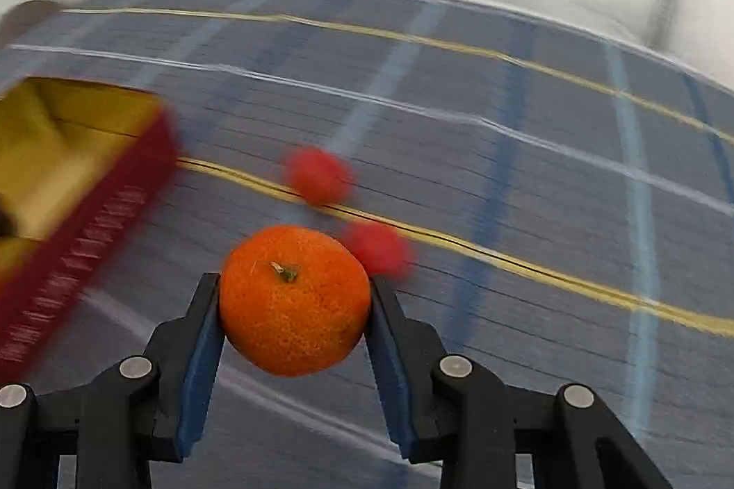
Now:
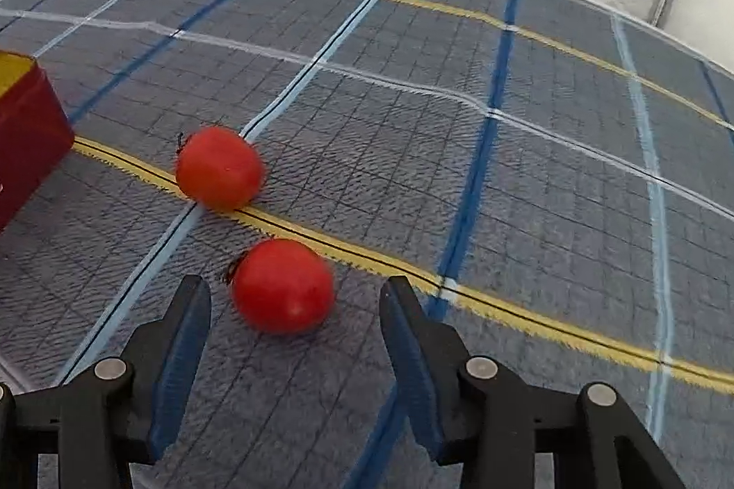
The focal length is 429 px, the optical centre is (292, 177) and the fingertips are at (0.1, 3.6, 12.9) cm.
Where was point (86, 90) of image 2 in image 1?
[183, 121]
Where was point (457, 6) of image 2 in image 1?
[476, 46]
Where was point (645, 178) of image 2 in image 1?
[631, 175]
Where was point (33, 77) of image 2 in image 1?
[154, 109]
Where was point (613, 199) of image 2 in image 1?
[605, 191]
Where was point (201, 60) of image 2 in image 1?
[276, 97]
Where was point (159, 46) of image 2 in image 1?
[237, 85]
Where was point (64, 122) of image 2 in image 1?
[173, 148]
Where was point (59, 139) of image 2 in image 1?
[174, 159]
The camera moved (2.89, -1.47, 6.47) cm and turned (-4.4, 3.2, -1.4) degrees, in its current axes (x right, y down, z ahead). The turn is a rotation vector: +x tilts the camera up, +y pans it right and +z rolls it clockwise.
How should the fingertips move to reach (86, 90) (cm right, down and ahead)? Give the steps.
Same point in image 1: (183, 121)
Lens distortion: too large to triangulate
Depth: about 24.0 cm
Right of the camera: about -12.7 cm
Down from the camera: about -5.4 cm
Offset = (right, down, depth) - fingertips = (-12.7, -5.4, 24.0) - (0.1, 3.6, 12.9) = (-12.8, -9.0, 11.1) cm
If I closed now, would that point be between the fingertips? no
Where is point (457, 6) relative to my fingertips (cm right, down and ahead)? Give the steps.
Same point in image 1: (476, 46)
Lens distortion: too large to triangulate
Depth: about 29.2 cm
Right of the camera: about 12.7 cm
Down from the camera: about -13.1 cm
Offset = (right, down, depth) - fingertips = (12.7, -13.1, 29.2) - (0.1, 3.6, 12.9) = (12.6, -16.7, 16.3) cm
If I closed now, would that point be between the fingertips? no
